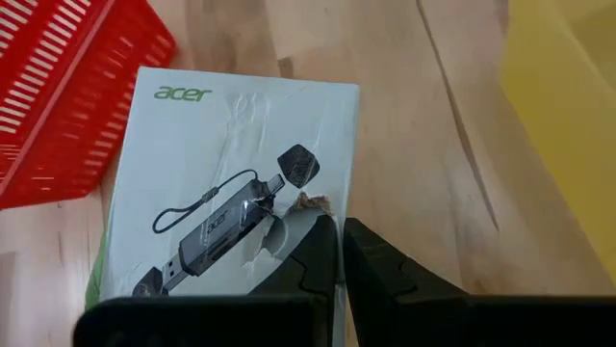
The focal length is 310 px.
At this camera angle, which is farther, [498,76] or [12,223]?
[12,223]

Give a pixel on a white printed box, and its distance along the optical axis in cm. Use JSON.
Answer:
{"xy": [231, 201], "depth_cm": 10.5}

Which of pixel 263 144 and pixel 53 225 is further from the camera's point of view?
pixel 53 225

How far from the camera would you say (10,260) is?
8.90 inches

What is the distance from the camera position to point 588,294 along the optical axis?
0.442 feet

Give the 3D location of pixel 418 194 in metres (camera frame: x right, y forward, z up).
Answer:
(0.054, 0.157, -0.009)

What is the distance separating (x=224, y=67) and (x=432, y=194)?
14.8cm

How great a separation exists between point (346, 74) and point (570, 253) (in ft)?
0.45

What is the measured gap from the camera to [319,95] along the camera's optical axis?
4.59 inches

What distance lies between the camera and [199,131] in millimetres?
111

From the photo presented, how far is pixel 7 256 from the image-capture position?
0.745 feet

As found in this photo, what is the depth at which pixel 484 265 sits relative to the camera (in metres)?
0.14

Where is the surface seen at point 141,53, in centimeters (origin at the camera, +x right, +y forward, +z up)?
(-10.3, 18.9, 7.5)

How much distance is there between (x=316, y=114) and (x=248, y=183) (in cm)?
3.5

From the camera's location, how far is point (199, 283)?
9.8 cm

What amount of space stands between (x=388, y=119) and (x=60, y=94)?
17.1cm

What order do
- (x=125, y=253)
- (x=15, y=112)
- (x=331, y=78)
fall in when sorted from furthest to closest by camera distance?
(x=15, y=112)
(x=331, y=78)
(x=125, y=253)

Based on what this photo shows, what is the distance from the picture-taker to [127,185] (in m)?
0.11
